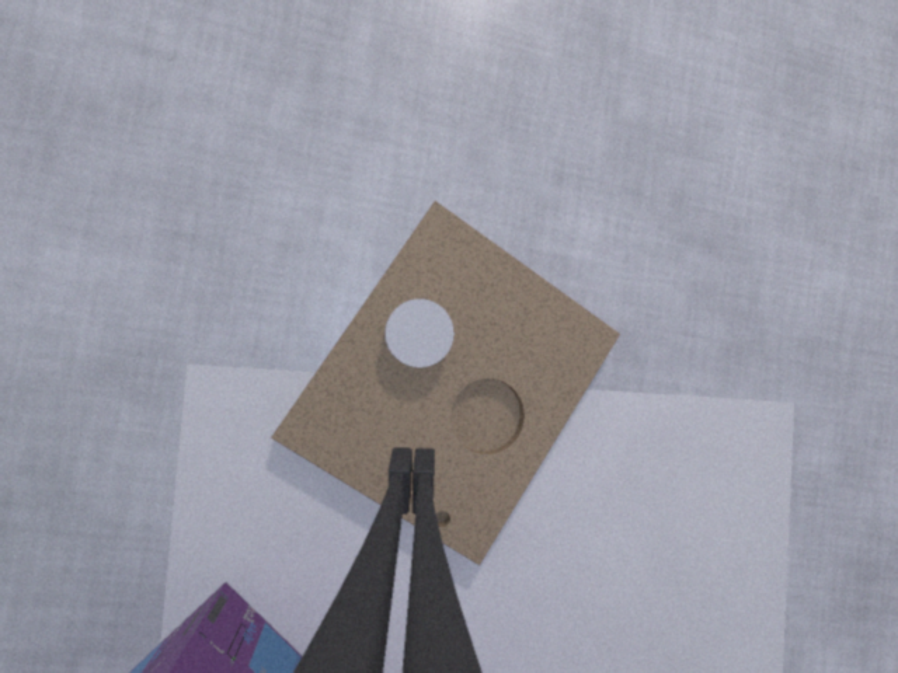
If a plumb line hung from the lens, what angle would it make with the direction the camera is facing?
10 degrees
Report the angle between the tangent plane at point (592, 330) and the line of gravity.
90 degrees
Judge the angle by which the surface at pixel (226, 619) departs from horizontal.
90 degrees
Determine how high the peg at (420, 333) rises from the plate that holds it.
11 mm
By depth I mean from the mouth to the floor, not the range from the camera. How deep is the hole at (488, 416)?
7 mm
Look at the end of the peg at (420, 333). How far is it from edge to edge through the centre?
28 mm
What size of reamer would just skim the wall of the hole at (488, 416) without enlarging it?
33 mm
